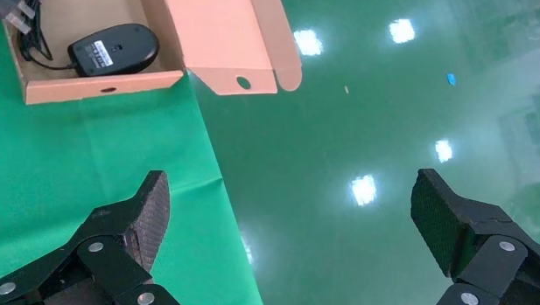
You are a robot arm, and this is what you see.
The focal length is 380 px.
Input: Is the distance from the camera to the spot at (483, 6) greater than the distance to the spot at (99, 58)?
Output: Yes
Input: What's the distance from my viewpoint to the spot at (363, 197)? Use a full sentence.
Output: Looking through the camera, the spot at (363, 197) is about 67.2 centimetres away.
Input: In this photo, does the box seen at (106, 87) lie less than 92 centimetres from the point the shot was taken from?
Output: Yes
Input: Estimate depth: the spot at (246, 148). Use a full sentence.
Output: The distance between the lens and the spot at (246, 148) is 56.3 centimetres.
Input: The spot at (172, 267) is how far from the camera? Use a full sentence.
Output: Looking through the camera, the spot at (172, 267) is about 46.4 centimetres away.
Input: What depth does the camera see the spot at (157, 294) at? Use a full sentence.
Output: From the lens, the spot at (157, 294) is about 8.2 centimetres away.
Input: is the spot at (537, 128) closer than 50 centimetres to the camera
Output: No
